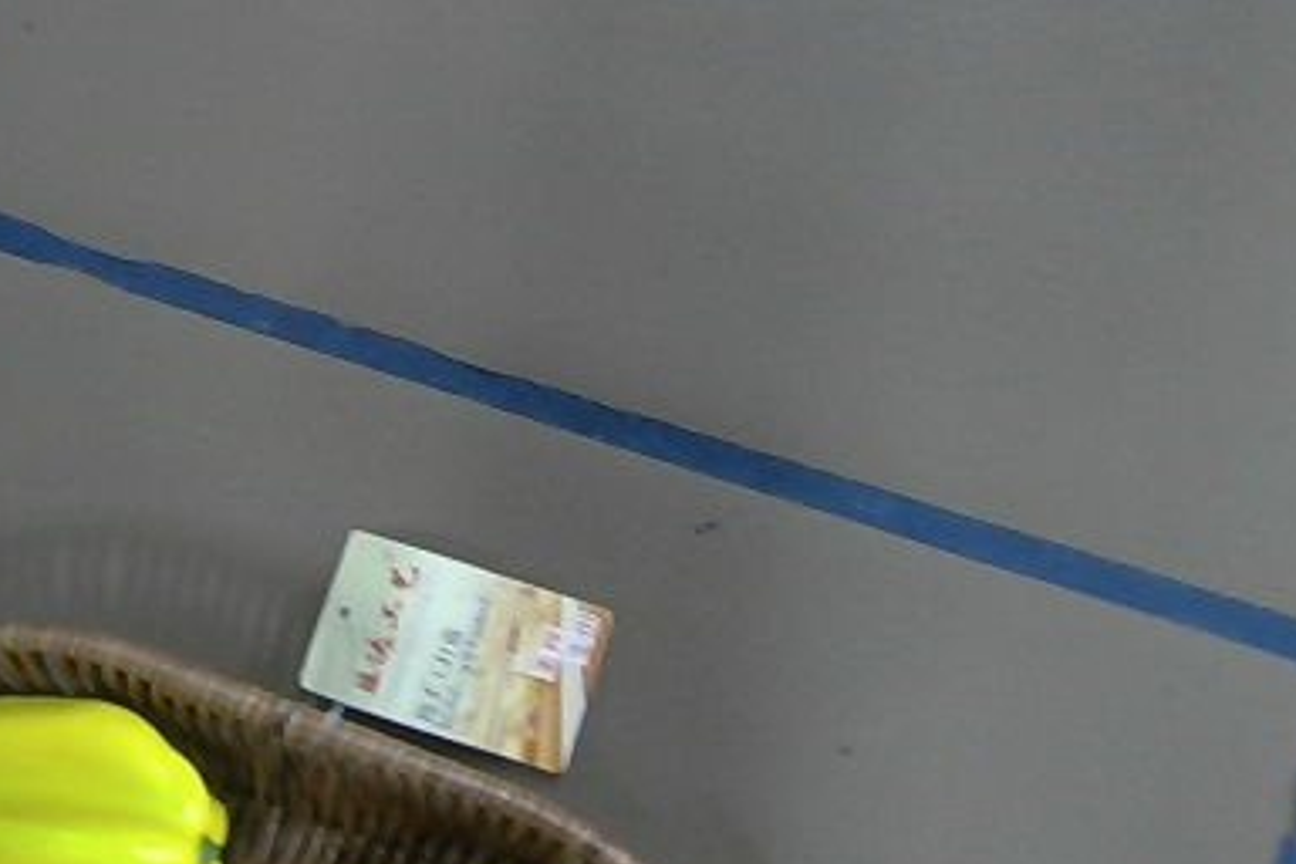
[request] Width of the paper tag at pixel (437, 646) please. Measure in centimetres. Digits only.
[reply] 4.1
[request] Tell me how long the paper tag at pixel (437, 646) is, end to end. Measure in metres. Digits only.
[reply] 0.071
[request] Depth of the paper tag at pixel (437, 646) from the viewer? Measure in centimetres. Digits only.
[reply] 39.4
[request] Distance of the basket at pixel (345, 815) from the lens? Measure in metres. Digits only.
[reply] 0.382
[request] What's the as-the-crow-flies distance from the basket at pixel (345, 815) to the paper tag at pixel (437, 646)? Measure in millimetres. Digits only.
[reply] 45
